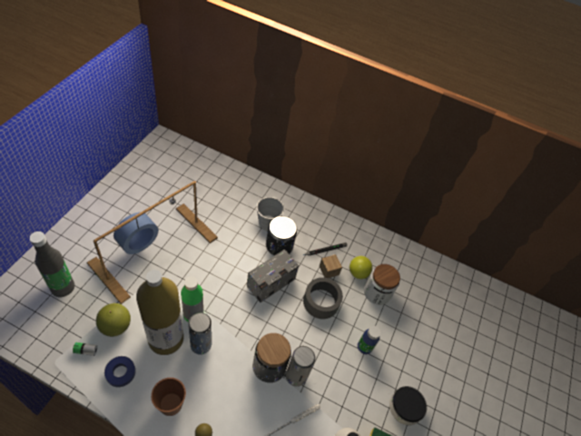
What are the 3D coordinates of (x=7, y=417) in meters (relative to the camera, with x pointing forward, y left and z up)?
(1.747, 1.020, -0.719)

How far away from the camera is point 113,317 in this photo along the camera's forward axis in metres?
1.153

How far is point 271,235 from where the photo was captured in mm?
1341

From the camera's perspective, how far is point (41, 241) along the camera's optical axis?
42.34 inches

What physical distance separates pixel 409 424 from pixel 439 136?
2.288ft

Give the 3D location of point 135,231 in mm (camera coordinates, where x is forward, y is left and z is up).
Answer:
(1233, 394, -34)

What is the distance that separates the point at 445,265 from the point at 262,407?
68.8 cm

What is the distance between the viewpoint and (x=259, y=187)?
1549 millimetres

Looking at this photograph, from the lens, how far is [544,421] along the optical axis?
1210 mm

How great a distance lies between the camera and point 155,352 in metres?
1.185

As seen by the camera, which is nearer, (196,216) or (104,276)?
(104,276)

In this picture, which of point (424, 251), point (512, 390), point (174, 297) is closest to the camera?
point (174, 297)

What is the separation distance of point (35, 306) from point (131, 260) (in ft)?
0.840

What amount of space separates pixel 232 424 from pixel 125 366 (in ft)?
0.948

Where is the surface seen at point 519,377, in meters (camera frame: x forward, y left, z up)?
(1.273, -0.603, -0.419)

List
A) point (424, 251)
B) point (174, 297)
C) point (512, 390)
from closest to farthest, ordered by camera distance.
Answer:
point (174, 297) < point (512, 390) < point (424, 251)

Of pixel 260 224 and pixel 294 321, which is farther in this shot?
pixel 260 224

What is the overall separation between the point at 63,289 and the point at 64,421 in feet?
2.685

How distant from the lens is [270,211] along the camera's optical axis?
146.8cm

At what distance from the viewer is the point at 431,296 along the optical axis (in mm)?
1387

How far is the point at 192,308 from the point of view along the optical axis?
1.178 meters

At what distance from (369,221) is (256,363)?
611 millimetres
